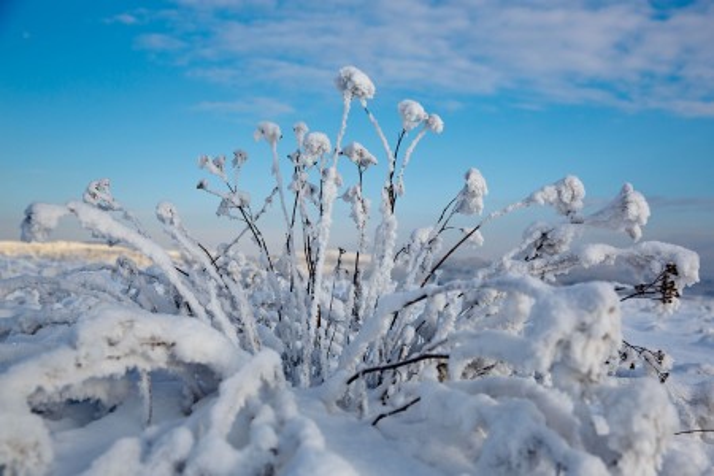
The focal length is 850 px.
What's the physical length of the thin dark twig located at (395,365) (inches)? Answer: 3.5 inches.
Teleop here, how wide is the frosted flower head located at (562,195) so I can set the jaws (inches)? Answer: 1.5 inches.
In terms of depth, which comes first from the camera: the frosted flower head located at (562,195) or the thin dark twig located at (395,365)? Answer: The thin dark twig.
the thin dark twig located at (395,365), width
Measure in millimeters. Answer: 4 millimeters.
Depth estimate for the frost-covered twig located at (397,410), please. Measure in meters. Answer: 0.715 meters.
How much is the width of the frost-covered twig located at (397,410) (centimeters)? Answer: 0.4 centimeters.
